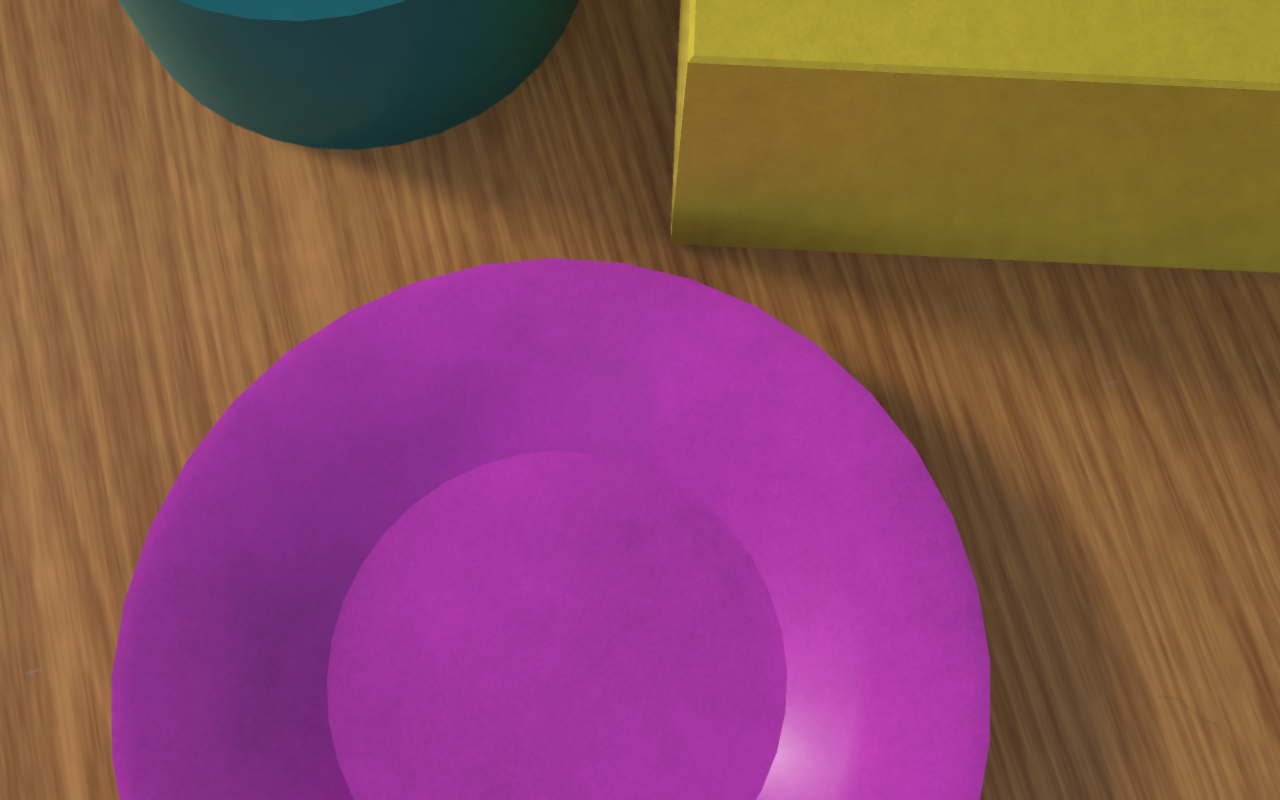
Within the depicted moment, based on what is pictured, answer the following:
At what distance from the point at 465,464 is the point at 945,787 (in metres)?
0.101

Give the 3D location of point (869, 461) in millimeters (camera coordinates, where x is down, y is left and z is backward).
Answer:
(11, -40, -234)

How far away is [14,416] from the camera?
9.90 inches

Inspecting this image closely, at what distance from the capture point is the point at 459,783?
0.231 metres

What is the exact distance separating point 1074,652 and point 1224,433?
0.052m

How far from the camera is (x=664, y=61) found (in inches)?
10.74

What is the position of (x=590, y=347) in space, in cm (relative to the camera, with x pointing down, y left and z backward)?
(-1.0, 0.9, -24.3)

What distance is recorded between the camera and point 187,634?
0.741 ft

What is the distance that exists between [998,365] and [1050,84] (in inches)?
2.90

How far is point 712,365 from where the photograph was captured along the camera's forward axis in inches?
9.47

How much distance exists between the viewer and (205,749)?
0.730 feet

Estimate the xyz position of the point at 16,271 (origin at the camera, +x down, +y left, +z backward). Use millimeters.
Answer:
(-25, 121, -259)

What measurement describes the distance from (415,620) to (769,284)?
0.093 meters

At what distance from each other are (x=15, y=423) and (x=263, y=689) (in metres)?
0.073

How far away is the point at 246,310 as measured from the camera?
25.8cm

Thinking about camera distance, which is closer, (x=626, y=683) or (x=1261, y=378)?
(x=626, y=683)

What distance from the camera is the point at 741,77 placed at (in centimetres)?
19.7

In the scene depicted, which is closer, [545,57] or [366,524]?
[366,524]

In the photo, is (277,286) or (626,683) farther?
(277,286)

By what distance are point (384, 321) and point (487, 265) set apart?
2.1 centimetres

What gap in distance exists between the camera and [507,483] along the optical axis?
0.245 metres
